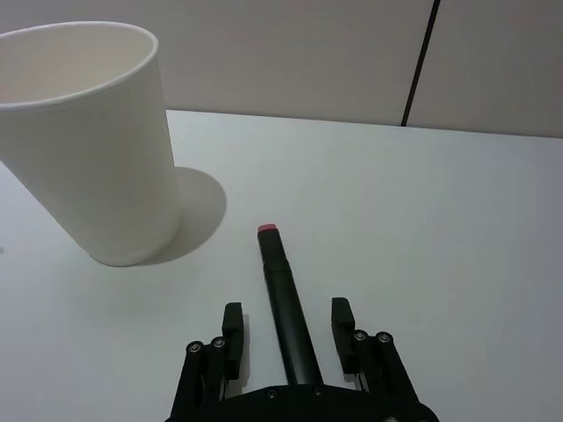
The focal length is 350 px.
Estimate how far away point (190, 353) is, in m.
0.140
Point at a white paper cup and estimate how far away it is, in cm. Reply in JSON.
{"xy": [89, 141], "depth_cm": 14.0}
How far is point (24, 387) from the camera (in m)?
0.177
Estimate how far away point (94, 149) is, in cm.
14.4
